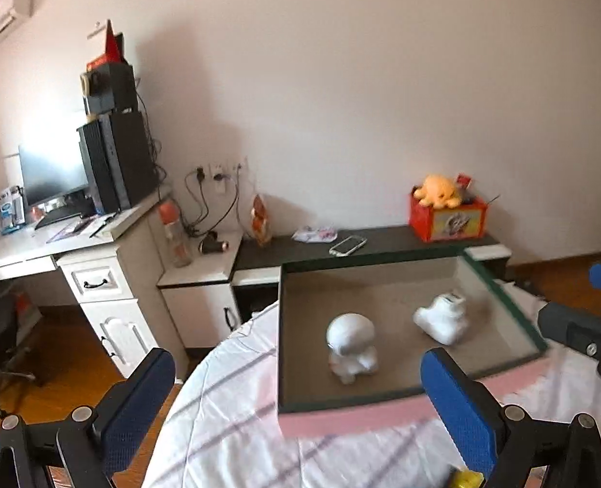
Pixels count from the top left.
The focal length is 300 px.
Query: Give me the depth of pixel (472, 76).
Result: Its depth is about 109.4 centimeters.
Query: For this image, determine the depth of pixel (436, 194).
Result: Roughly 114.4 centimeters.
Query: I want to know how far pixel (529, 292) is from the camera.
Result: Around 137.3 centimeters.
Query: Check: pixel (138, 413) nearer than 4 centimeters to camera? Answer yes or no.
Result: no
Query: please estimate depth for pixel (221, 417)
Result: Depth: 25.9 centimeters.
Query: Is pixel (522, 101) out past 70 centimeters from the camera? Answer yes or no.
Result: yes
